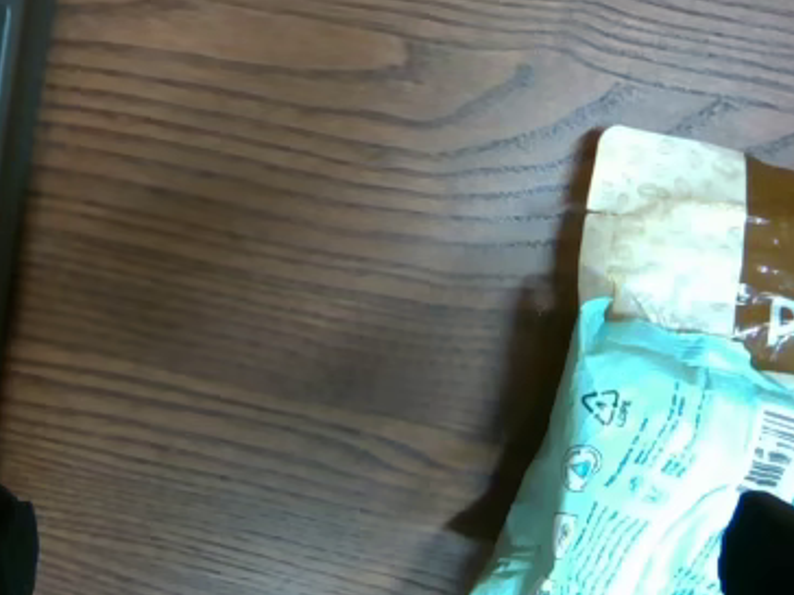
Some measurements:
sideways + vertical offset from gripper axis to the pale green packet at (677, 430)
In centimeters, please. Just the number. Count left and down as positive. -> -8.1, 4.3
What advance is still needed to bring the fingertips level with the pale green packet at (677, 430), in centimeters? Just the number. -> 7.4
